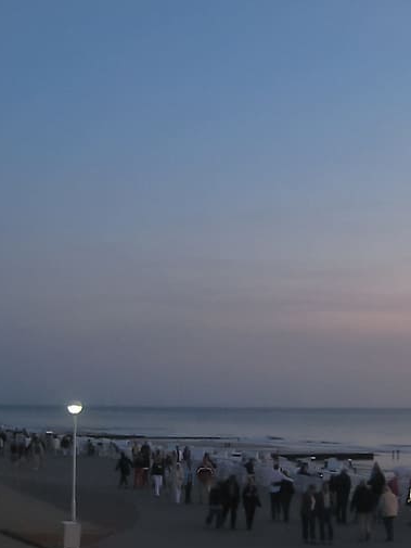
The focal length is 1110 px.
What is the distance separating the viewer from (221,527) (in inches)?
1011

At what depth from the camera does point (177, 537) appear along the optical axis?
935 inches

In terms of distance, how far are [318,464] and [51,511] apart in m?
23.5

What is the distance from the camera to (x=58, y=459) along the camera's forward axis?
5739cm

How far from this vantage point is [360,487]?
24.2 metres

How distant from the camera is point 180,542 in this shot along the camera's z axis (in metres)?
22.9

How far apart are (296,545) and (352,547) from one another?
117 centimetres

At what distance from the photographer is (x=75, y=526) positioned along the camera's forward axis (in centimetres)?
1903

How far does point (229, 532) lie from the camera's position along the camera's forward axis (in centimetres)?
2499

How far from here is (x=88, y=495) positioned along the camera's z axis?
1355 inches

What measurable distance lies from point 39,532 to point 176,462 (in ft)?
51.7

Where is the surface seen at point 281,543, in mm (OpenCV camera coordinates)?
(1599, 5681, 23177)

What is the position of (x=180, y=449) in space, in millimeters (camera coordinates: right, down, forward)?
(-1246, 8848, 55452)

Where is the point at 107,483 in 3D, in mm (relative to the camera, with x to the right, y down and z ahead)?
(-3577, 7712, 40596)

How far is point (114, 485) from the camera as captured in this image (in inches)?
1561
